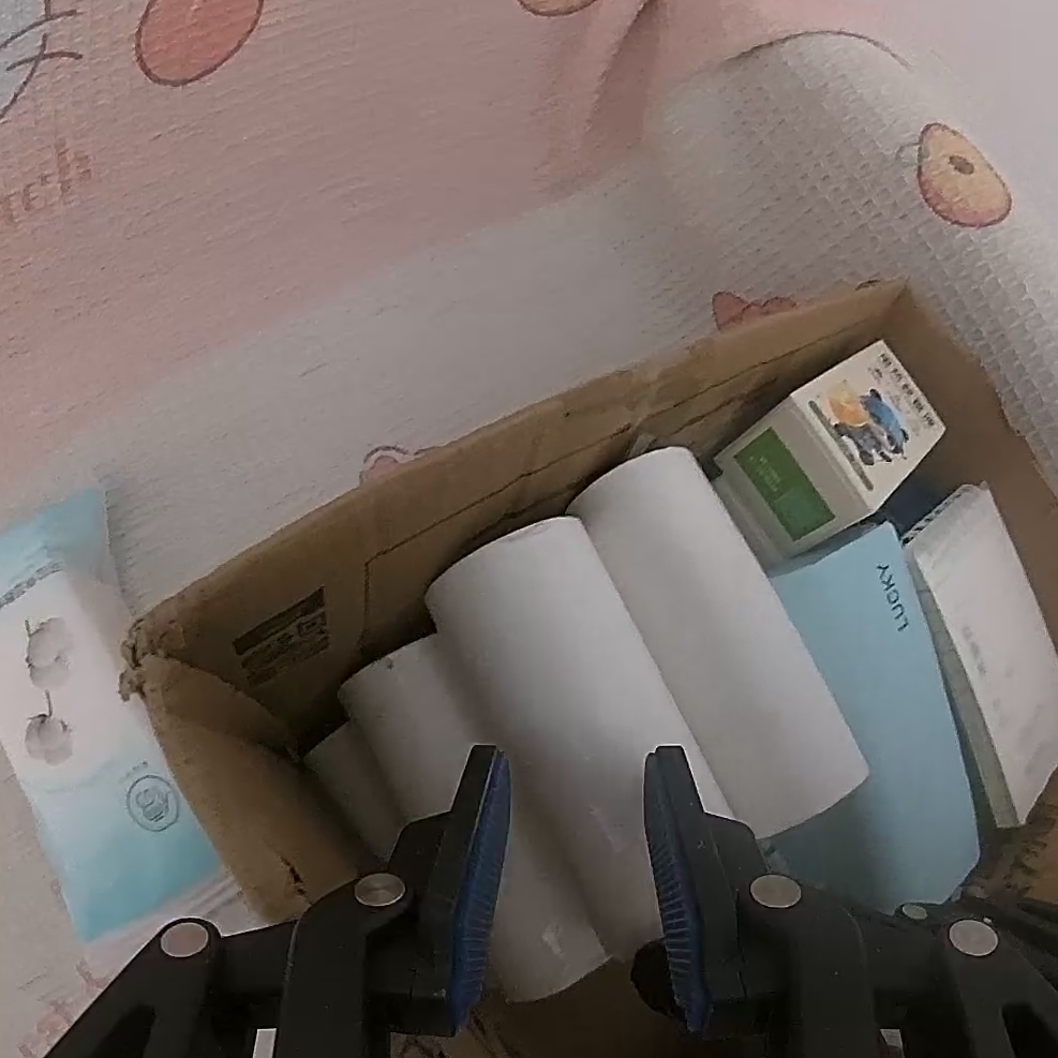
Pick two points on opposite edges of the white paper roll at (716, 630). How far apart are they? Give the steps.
Actual span ≈ 10.8 cm
Endpoints: (626, 463), (816, 815)
Span in the image = sqrt((816 - 626)^2 + (815 - 463)^2) = 400 px
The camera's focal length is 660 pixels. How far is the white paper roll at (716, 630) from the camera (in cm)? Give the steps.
Distance = focal length * actual span / span in the image = 660 * 10.8 / 400 = 17.8 cm
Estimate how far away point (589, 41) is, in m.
0.265
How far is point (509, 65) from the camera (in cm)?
28.2
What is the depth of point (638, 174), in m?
0.313
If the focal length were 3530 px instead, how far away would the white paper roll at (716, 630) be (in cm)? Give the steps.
Distance = focal length * actual span / span in the image = 3530 * 10.8 / 400 = 95.3 cm
